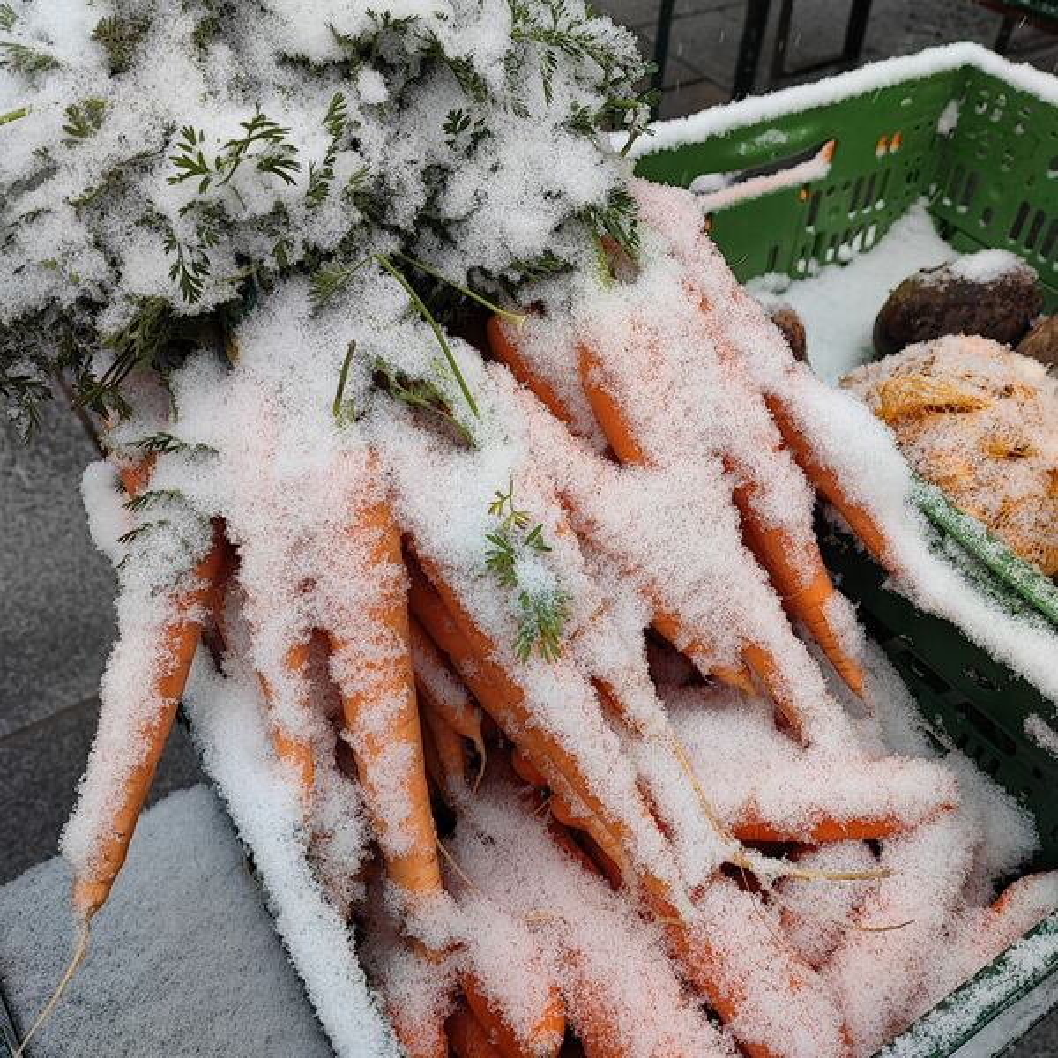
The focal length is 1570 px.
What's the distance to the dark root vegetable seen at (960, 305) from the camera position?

About 85.1 cm

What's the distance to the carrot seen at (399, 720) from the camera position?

About 59.5 cm

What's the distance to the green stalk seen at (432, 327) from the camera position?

About 59.6 cm

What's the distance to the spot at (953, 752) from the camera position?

About 68.4 cm

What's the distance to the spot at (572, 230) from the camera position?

About 63.5 cm

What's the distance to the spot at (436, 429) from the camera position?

About 60.8 cm

